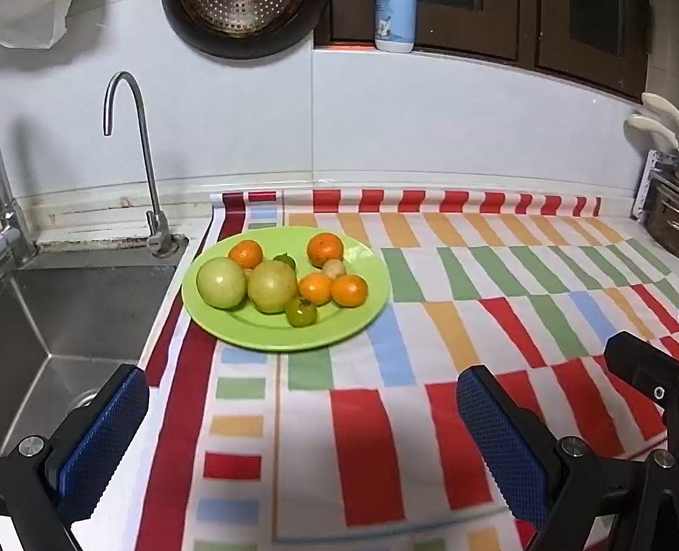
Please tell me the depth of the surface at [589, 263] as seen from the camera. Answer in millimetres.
482 millimetres or so.
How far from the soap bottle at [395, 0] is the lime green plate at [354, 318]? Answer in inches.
The distance is about 17.3 inches.
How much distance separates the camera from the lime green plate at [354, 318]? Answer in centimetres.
Looks like 34.7 centimetres.
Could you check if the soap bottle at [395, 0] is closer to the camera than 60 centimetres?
yes
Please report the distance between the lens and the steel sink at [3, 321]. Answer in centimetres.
Estimated at 41.6 centimetres.
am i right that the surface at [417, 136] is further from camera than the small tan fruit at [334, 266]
yes
